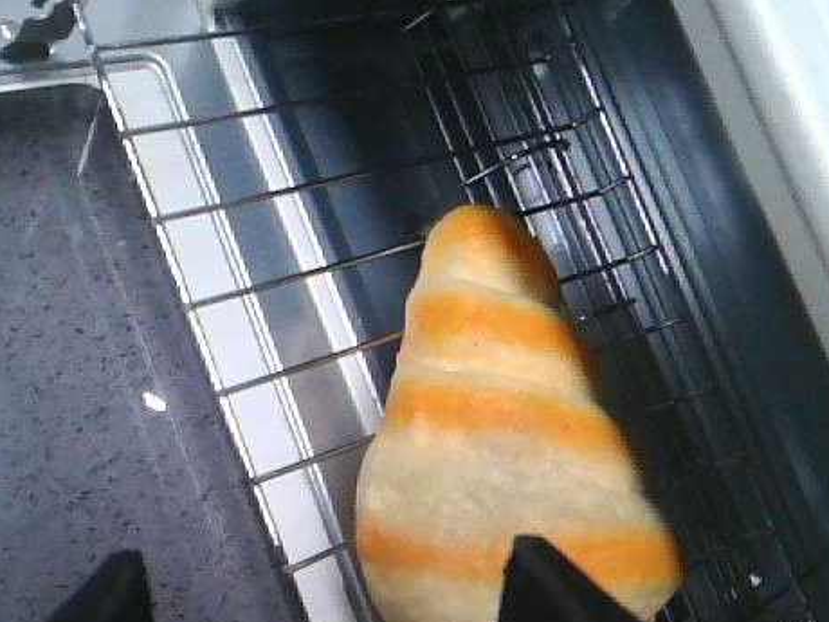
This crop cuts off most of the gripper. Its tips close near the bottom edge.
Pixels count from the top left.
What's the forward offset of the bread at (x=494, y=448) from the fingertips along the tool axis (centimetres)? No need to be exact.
9 cm
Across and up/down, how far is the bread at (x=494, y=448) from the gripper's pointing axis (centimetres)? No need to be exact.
Right by 4 cm and down by 2 cm
